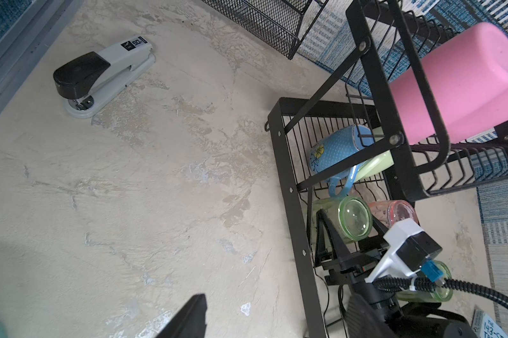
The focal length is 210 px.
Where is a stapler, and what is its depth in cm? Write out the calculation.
Pixel: (96, 76)
Edges: (64, 98), (152, 46)
Size in the image = √((152 − 64)² + (98 − 46)²) = 102 px
Real size ≈ 14.6 cm
Depth = focal length × real size ÷ size in the image = 210 × 14.6 ÷ 102 = 30.1 cm
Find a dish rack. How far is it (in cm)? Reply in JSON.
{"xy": [401, 36], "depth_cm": 18.4}
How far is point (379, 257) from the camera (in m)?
0.294
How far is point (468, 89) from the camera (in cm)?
19.1
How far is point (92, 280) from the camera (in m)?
0.267
